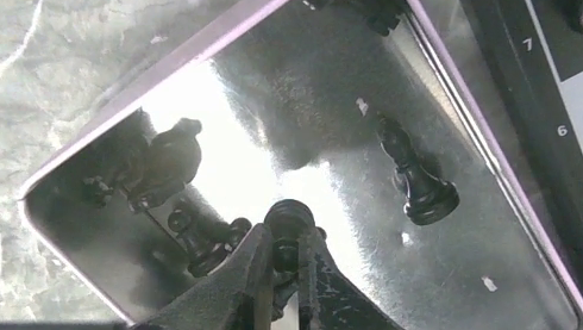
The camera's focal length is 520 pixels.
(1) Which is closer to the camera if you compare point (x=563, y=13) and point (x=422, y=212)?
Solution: Point (x=563, y=13).
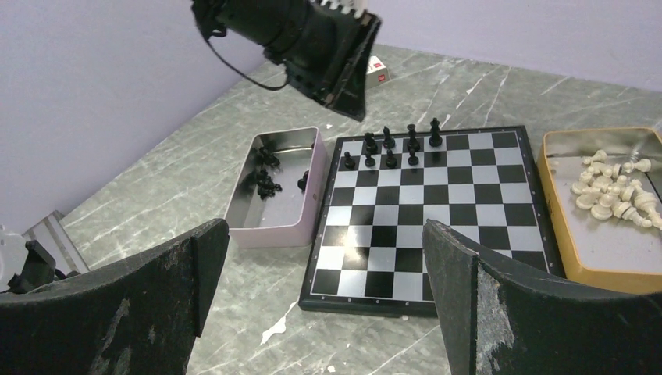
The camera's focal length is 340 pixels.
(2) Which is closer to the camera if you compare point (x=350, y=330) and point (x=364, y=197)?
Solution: Point (x=350, y=330).
